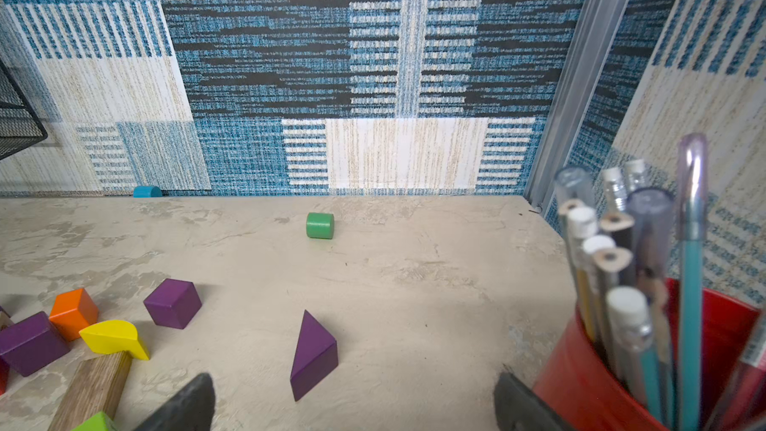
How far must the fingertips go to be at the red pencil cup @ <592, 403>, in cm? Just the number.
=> 8.9
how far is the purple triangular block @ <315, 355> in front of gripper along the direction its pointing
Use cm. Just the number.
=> 8.4
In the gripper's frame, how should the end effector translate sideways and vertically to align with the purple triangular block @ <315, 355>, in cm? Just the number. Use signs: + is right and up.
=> [-3.0, -7.7]
